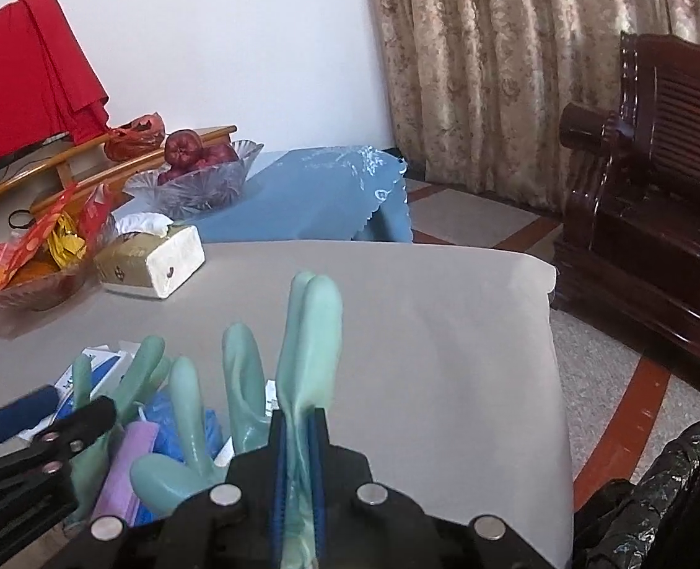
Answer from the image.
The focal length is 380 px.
the spot at 572,77 further from lens than the spot at 388,382
Yes.
how far away is the spot at 338,81 from the camera in this shot
2.05 m.
How much depth separates the spot at 88,556 from the spot at 153,69?
1.32 m.
how far the spot at 388,382 from the spot at 338,81
2.22 m.
The spot at 571,370 — depth?
0.85 m.
What's the camera's distance to the spot at 259,119?
1.82 m.
